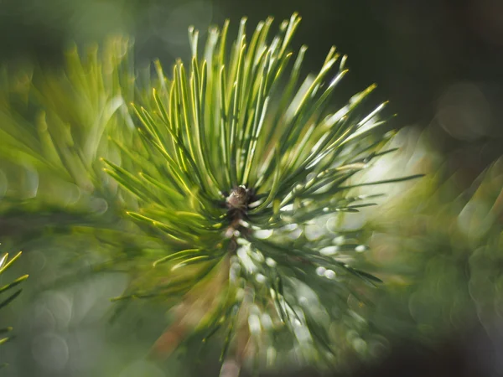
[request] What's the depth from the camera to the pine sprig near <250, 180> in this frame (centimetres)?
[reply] 18.7 centimetres
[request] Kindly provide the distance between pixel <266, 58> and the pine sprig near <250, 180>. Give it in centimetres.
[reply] 3.4 centimetres
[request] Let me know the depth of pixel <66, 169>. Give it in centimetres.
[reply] 21.4 centimetres
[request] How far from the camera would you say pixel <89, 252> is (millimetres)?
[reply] 213 millimetres
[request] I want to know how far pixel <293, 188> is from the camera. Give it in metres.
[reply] 0.172 metres
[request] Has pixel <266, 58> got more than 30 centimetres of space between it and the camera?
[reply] no
